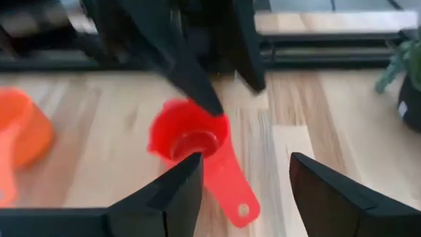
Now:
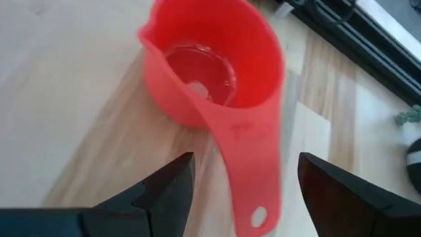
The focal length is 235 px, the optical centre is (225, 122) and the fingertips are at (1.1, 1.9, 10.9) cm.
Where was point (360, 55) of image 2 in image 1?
[315, 64]
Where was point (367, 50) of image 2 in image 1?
[315, 60]
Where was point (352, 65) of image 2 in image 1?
[314, 73]
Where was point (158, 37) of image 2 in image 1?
[159, 145]
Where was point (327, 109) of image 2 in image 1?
[299, 117]
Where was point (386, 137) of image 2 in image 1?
[370, 107]
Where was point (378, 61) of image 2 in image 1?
[331, 61]
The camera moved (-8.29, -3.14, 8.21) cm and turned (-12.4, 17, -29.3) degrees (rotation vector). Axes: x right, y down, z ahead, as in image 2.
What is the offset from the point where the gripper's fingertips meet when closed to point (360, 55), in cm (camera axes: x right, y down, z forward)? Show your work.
Same point in image 1: (315, 64)
Lens distortion: small
Corrected for the turn = (315, 64) rotated by (12.4, -17, 29.3) degrees = (275, 50)
Shift in x = 275 − 360 = -85 px
Pixels from centre = 275 − 225 = 50 px
Depth = (focal length × move right − pixels from centre × move ahead) ÷ shift = (235 × (-8.29) − 50 × 8.21) ÷ (-85) = (-1948.15 − 410.5) ÷ (-85) = -2358.65 ÷ (-85) = 27.7 cm
Right of the camera ≈ 16.1 cm
Down from the camera ≈ -8.0 cm
From the fingertips = (right, down, depth) − fingertips = (16.1, -8.0, 27.7) − (1.1, 1.9, 10.9) = (15.0, -9.9, 16.8) cm
Is that point where the fingertips would close? no
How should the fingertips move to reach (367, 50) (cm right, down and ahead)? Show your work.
Same point in image 1: (315, 60)
Lens distortion: small
Corrected for the turn = (315, 60) rotated by (12.4, -17, 29.3) degrees = (277, 47)
Shift in x = 277 − 367 = -90 px
Pixels from centre = 277 − 225 = 52 px
Depth = (focal length × move right − pixels from centre × move ahead) ÷ shift = (235 × (-8.29) − 52 × 8.21) ÷ (-90) = (-1948.15 − 426.92) ÷ (-90) = -2375.07 ÷ (-90) = 26.4 cm
Right of the camera ≈ 16.2 cm
Down from the camera ≈ -8.3 cm
From the fingertips = (right, down, depth) − fingertips = (16.2, -8.3, 26.4) − (1.1, 1.9, 10.9) = (15.1, -10.2, 15.5) cm
Is that point where the fingertips would close? no
